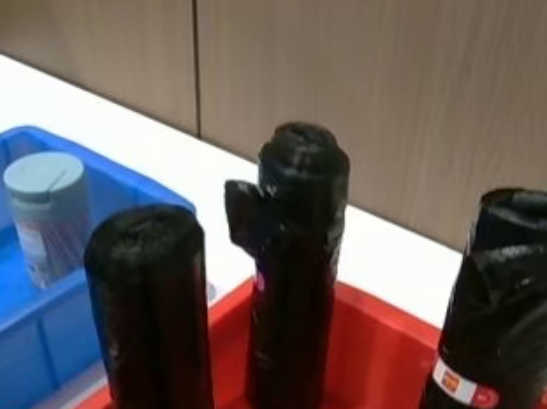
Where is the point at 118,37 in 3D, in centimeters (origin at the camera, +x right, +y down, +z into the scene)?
(-14.3, -15.3, 64.8)

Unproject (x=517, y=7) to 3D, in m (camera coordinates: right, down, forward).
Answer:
(0.138, -0.111, 0.421)

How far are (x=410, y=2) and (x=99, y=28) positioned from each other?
12.70 inches

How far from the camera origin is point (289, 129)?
1.001 feet

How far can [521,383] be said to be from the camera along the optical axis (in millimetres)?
269

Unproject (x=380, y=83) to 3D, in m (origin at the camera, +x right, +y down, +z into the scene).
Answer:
(0.073, -0.083, 0.499)

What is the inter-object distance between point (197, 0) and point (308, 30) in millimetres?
108

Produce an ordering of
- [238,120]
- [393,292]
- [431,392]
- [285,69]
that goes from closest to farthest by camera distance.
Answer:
[431,392] < [393,292] < [285,69] < [238,120]

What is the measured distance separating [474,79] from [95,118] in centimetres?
36.3

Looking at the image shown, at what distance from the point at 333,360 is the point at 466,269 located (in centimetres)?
13.7

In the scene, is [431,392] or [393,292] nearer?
[431,392]

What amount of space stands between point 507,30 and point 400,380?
0.218m

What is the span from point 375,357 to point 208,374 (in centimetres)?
11.6

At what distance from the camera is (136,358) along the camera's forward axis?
0.792 feet

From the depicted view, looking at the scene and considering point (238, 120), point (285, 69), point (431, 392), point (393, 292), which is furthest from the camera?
point (238, 120)

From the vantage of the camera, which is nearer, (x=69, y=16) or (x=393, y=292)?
(x=393, y=292)

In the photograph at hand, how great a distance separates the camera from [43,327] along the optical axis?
350 millimetres

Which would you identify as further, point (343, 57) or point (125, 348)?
point (343, 57)

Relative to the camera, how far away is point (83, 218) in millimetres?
430

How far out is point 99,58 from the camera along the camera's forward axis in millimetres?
681

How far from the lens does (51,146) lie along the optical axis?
0.475 meters

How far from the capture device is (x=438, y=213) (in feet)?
1.687

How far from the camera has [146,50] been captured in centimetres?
63.4
